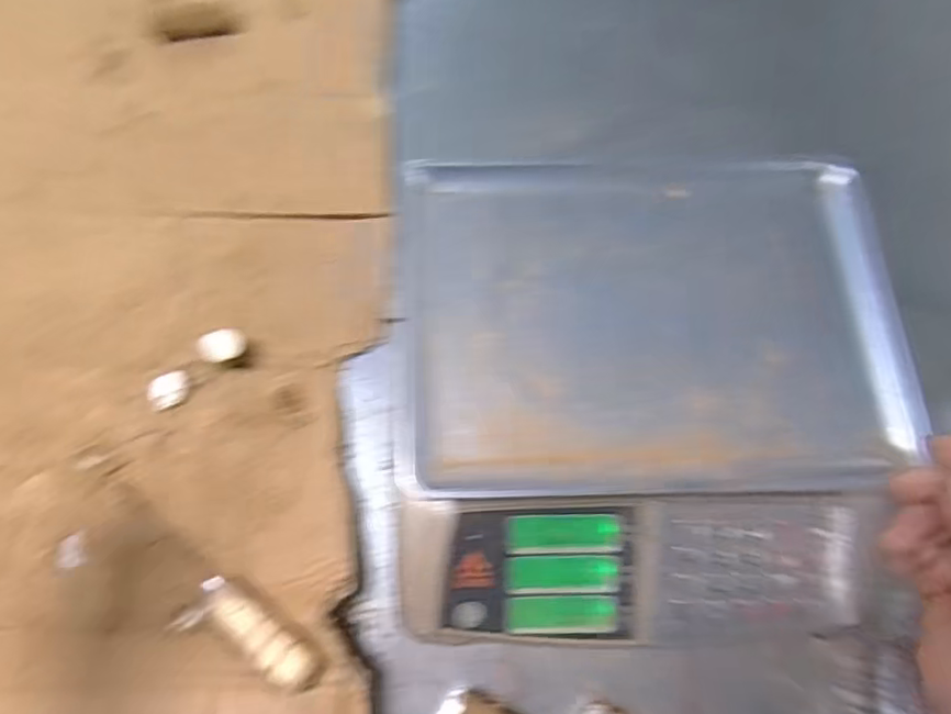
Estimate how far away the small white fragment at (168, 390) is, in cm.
52.6
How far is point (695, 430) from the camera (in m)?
0.412
